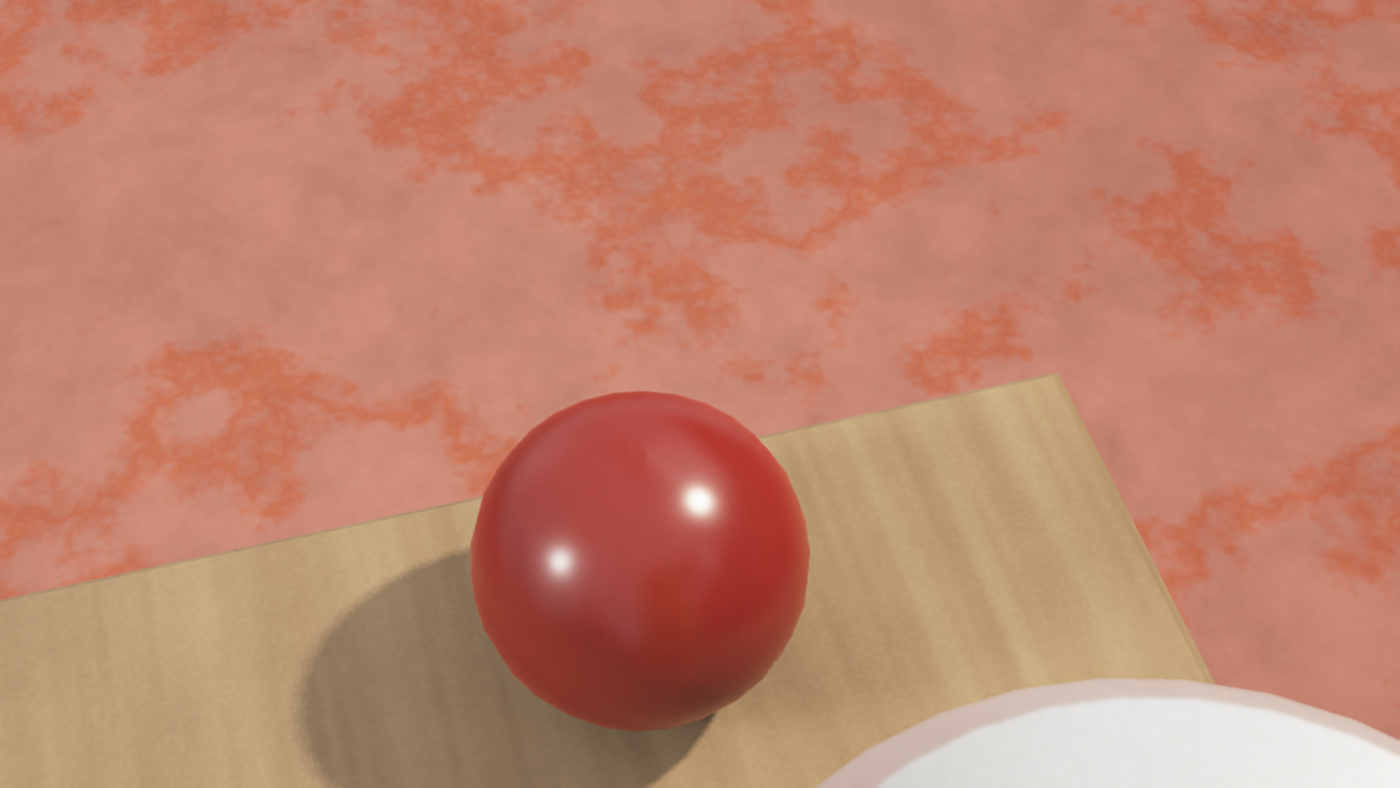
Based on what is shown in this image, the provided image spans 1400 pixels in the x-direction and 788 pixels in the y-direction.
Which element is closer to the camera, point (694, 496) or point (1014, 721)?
point (1014, 721)

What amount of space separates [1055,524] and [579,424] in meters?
0.078

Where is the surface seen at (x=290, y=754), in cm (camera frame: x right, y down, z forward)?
(-5.3, 4.7, 27.4)

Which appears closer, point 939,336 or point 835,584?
point 835,584

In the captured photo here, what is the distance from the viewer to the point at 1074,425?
310 millimetres

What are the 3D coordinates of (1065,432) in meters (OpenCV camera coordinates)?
(0.053, 0.006, 0.309)

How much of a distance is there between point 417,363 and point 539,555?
1.104 meters

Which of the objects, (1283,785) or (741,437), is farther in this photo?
(741,437)

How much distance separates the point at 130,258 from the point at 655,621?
121.5cm

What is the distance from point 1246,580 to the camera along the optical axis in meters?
1.238

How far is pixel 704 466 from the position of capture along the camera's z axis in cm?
25.3

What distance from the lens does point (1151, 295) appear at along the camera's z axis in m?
1.382

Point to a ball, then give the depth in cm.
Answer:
(640,560), 24.7 cm

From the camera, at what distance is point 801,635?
0.287 m

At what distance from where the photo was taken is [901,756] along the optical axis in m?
0.137

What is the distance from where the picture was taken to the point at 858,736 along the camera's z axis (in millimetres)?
277

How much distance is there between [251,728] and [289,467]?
102.9 cm

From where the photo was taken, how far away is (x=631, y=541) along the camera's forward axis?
0.247 meters
